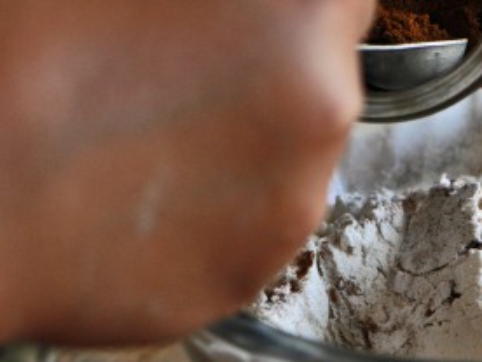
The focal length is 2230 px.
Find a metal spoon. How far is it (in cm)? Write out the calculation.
Location: (409, 63)
Endpoints: (364, 70), (465, 51)
Span in the image = sqrt((465 - 364)**2 + (70 - 51)**2) = 103 px
Real span ~ 2.0 cm
Distance = focal length * real span / span in the image = 2230 * 2.0 / 103 = 43.3 cm
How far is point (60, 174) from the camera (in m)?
0.333
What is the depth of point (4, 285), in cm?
33.7
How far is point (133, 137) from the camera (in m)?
0.334
